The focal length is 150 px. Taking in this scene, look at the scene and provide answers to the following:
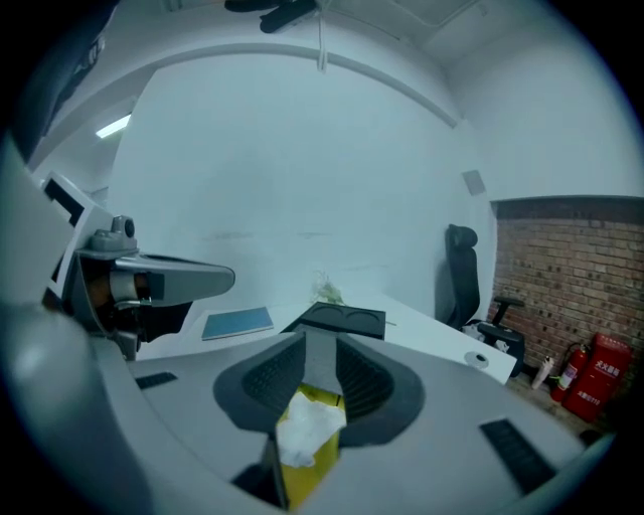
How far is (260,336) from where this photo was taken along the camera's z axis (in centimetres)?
39.7

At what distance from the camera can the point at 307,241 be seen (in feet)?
1.97

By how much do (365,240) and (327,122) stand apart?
587 millimetres

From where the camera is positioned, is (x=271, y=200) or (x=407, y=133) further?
(x=407, y=133)

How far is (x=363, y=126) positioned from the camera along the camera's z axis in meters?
0.62

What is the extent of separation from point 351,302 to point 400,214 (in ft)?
1.69

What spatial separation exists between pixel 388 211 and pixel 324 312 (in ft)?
1.92

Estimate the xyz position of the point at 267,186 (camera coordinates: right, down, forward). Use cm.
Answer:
(-21.7, -27.1, 52.8)

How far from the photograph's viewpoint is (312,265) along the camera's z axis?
2.021 feet

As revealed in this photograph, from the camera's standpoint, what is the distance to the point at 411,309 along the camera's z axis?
22.30 inches

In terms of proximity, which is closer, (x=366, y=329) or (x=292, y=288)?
(x=366, y=329)

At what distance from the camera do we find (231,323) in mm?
430

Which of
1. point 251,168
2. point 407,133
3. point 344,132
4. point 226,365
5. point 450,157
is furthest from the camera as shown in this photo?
point 450,157

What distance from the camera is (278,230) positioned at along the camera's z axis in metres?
0.56

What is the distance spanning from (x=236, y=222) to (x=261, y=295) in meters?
0.29

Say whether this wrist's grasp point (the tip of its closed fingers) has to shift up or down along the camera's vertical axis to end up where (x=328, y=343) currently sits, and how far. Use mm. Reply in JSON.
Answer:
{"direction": "down", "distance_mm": 130}

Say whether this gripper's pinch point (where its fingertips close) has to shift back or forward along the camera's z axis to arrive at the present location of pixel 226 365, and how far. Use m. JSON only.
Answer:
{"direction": "back", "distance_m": 0.055}

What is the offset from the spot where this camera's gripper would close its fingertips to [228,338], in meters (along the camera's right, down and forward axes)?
(-0.267, 0.178, 0.259)

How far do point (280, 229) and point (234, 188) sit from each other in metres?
0.23

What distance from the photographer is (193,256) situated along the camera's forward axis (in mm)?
465

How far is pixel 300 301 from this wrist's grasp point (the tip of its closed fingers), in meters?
0.53

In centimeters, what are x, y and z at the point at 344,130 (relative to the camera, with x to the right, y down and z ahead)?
(9.5, -60.4, 59.4)

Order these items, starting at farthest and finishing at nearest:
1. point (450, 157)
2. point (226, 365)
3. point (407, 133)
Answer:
point (450, 157) > point (407, 133) > point (226, 365)

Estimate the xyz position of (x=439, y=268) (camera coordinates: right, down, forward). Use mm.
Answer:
(780, 69, 894)

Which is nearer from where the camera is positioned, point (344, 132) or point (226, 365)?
point (226, 365)

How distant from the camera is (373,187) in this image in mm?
670

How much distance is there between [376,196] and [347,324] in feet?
1.96
